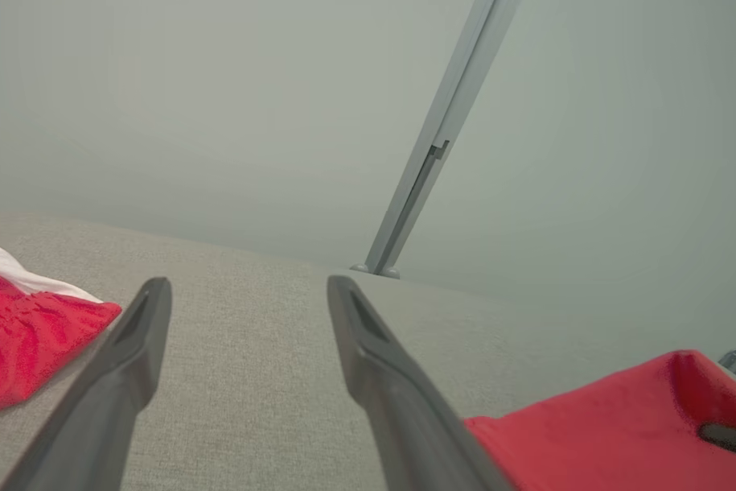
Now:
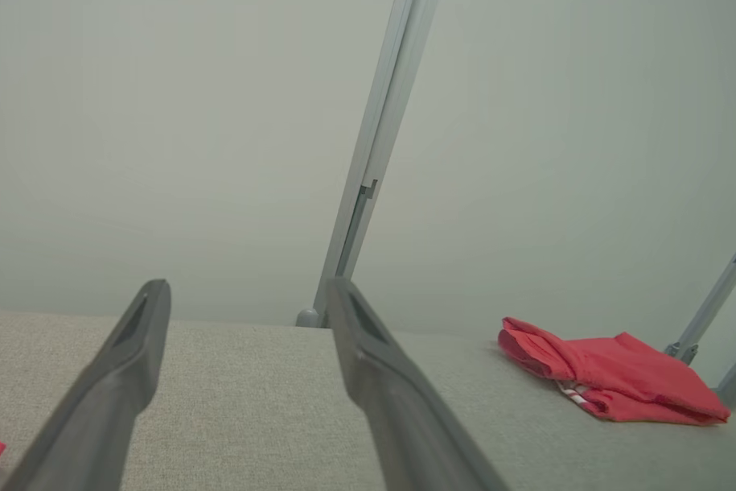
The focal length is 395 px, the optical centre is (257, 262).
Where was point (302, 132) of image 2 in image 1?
[379, 82]
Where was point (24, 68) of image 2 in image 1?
out of view
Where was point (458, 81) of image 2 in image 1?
[549, 41]
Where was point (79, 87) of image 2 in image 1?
[168, 21]
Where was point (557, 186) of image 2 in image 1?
[639, 164]
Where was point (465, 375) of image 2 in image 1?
[518, 327]
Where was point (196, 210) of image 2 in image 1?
[265, 153]
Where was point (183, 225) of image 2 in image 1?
[251, 167]
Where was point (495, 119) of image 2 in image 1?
[583, 85]
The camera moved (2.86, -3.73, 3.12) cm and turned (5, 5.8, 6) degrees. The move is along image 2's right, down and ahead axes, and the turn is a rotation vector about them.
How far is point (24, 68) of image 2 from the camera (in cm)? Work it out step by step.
Same point in image 1: out of view, so can't triangulate
Estimated depth ≈ 51.4 cm
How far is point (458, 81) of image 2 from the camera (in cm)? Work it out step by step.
Same point in image 1: (549, 41)
Lens distortion: too large to triangulate
Estimated depth ≈ 62.9 cm
